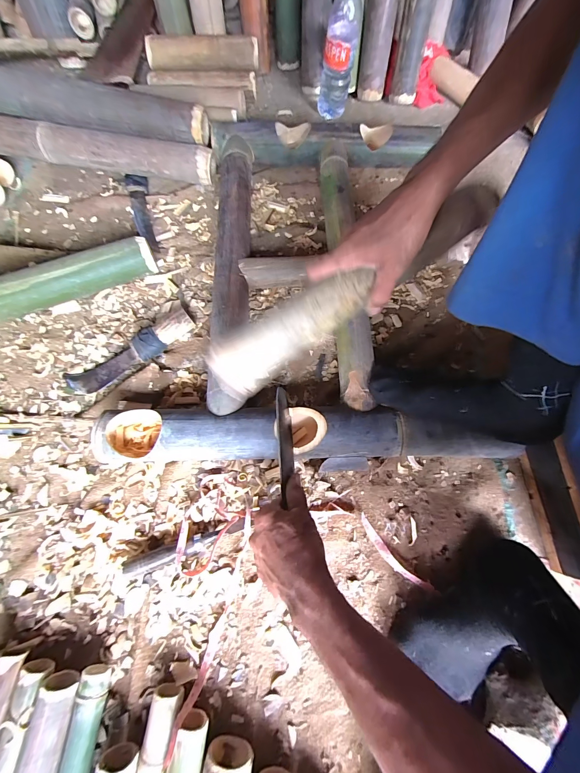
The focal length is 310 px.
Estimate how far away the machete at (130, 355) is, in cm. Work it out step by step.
Edge pixels: (71, 391), (189, 314)
True size across the view ≈ 24.1 cm
Size in the image = √((189 − 71)² + (391 − 314)²) = 141 px
Distance from the camera = focal length × true size ÷ size in the image = 310 × 24.1 ÷ 141 = 53.0 cm
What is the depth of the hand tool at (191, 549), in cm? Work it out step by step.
Edge pixels: (123, 573), (243, 525)
True size across the view ≈ 18.6 cm
Size in the image = √((243 − 123)² + (573 − 525)²) = 129 px
Distance from the camera = focal length × true size ÷ size in the image = 310 × 18.6 ÷ 129 = 44.7 cm
